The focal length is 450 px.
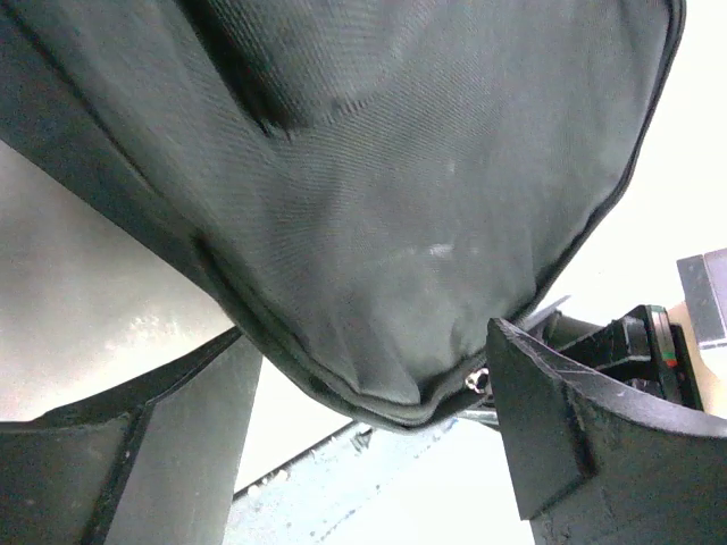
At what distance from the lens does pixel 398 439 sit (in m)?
0.311

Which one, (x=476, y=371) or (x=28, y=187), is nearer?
(x=28, y=187)

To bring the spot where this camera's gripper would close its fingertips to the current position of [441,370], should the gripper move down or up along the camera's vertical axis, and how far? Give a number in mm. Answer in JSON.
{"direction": "down", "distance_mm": 29}

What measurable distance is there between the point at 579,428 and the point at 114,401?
0.280 feet

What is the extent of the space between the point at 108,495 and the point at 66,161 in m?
0.081

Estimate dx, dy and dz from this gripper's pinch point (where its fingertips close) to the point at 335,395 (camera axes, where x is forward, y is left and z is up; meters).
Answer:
(0.014, 0.013, -0.026)

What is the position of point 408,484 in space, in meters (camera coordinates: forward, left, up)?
(0.336, -0.030, -0.161)

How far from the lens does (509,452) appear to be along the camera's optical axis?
0.123 meters

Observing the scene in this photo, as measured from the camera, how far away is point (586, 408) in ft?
0.256

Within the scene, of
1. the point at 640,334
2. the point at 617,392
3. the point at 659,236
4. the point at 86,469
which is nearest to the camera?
the point at 86,469

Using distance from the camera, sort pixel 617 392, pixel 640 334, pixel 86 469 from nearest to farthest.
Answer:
pixel 86 469 → pixel 617 392 → pixel 640 334

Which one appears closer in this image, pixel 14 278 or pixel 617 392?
pixel 617 392

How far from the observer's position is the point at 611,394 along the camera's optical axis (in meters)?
0.084

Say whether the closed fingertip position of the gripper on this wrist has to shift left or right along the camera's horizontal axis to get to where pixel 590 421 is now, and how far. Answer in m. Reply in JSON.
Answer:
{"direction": "right", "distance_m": 0.037}

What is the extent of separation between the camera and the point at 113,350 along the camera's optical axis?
0.142 metres

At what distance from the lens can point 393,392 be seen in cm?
19.2

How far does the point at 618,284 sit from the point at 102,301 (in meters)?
0.795

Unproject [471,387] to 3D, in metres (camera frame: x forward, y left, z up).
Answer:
(0.237, -0.055, -0.061)

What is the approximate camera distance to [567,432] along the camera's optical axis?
85 mm

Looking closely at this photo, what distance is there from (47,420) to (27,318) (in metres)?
0.071

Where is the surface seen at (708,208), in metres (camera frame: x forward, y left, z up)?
(0.654, -0.505, 0.097)

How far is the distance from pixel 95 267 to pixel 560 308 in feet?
1.849

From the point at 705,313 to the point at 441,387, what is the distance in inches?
4.46

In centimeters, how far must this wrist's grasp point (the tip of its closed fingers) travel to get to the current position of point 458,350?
8.8

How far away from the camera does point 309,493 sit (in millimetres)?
245

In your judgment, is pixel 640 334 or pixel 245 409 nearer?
pixel 245 409

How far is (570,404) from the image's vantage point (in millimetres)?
84
